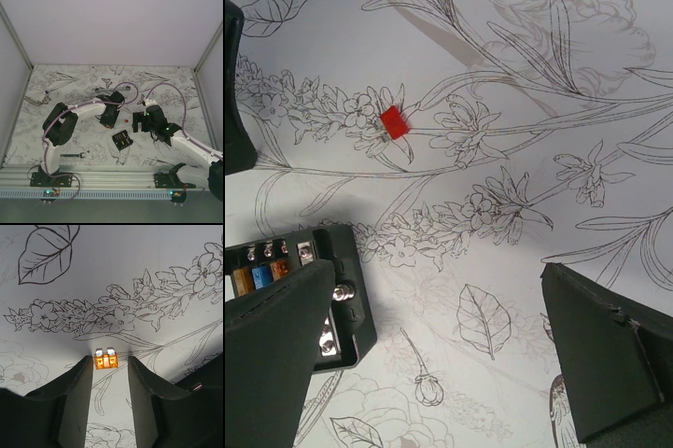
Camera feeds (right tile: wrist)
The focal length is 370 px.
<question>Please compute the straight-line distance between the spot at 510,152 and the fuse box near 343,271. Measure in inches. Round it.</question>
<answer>5 in.</answer>
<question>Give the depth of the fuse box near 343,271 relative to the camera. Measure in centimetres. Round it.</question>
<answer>23 cm.</answer>
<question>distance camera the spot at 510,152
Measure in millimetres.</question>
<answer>226 mm.</answer>
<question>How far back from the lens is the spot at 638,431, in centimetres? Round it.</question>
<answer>8 cm.</answer>
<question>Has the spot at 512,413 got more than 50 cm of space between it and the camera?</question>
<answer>No.</answer>
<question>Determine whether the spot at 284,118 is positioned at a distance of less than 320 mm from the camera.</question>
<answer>Yes.</answer>
